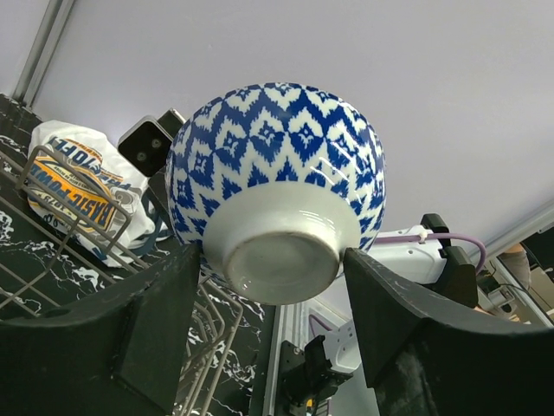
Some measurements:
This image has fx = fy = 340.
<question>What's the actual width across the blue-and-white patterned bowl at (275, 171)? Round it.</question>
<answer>Approximately 4 in.</answer>
